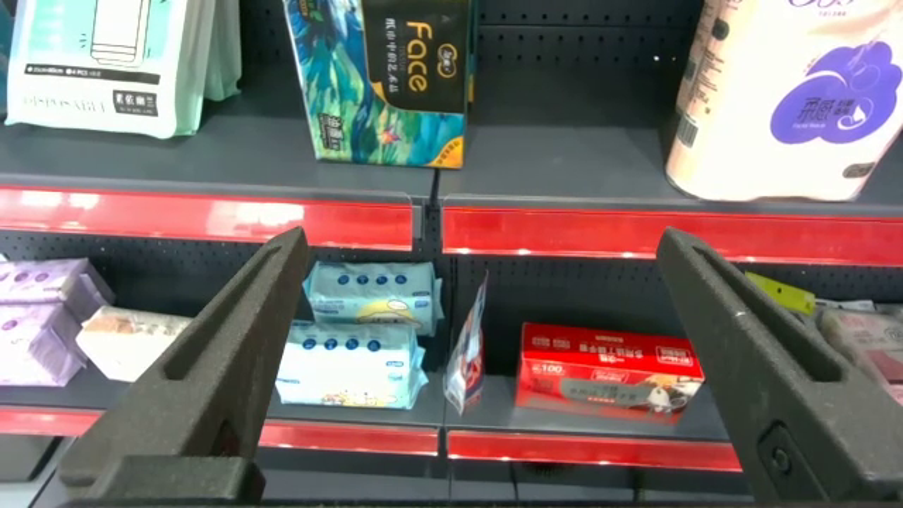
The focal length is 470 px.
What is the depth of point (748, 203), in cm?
38.5
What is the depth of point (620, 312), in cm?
78.9
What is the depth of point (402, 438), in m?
0.677
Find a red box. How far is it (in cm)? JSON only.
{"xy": [614, 374], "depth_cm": 62.5}
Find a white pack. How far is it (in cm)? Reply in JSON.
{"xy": [792, 99], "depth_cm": 33.3}
